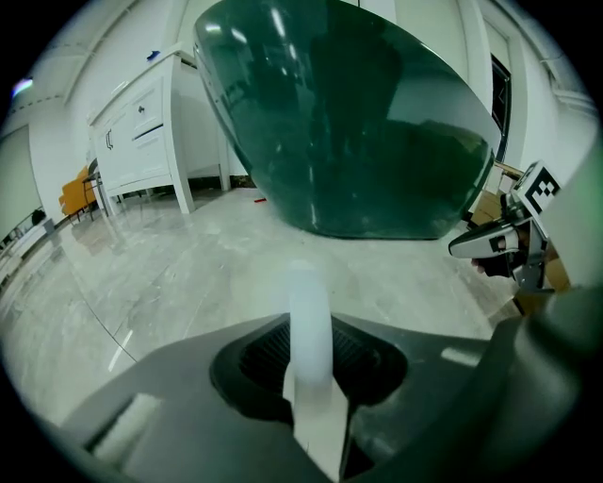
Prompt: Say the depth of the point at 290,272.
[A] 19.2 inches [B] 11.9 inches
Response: [B] 11.9 inches

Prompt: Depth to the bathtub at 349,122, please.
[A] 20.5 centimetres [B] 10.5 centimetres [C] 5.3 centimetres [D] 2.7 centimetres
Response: [A] 20.5 centimetres

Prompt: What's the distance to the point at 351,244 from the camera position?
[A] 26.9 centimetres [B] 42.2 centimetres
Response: [B] 42.2 centimetres

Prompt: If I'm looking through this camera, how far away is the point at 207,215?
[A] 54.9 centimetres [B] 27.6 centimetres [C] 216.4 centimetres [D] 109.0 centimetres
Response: [A] 54.9 centimetres

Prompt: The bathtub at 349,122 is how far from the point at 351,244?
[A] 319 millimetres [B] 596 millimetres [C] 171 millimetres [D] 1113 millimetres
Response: [A] 319 millimetres

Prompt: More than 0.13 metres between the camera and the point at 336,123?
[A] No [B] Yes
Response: [B] Yes

